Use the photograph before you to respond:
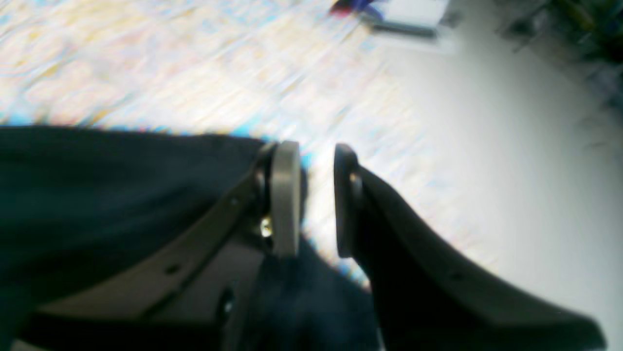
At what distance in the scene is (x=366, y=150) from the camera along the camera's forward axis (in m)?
0.315

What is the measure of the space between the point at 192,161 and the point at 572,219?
1.598 ft

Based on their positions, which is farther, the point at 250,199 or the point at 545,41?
the point at 545,41

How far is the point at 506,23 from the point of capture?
671 millimetres

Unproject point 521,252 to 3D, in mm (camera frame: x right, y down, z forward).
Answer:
(242, 88, 305)

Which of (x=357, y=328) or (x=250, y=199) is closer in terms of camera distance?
(x=250, y=199)

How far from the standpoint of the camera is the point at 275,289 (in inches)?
8.43

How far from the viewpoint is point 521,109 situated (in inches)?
18.54

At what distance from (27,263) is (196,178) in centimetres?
12.2

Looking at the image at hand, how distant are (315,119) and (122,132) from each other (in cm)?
19.2

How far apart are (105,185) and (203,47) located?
199 millimetres

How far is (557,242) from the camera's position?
331 millimetres

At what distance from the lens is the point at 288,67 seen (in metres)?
0.348

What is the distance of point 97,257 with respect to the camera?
0.618ft

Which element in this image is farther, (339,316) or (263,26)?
(263,26)

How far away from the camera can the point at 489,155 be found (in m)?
0.379

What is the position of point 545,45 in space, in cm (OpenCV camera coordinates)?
(60.5, -33.6, 68.0)

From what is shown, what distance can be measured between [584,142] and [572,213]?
8.34 inches

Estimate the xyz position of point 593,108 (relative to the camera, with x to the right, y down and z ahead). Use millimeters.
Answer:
(613, -145, 569)

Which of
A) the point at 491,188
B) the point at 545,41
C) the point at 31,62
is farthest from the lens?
the point at 545,41

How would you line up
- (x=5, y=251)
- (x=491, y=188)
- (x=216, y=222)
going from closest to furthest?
(x=216, y=222), (x=5, y=251), (x=491, y=188)

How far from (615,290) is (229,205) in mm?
481

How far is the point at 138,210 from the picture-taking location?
21.1 cm
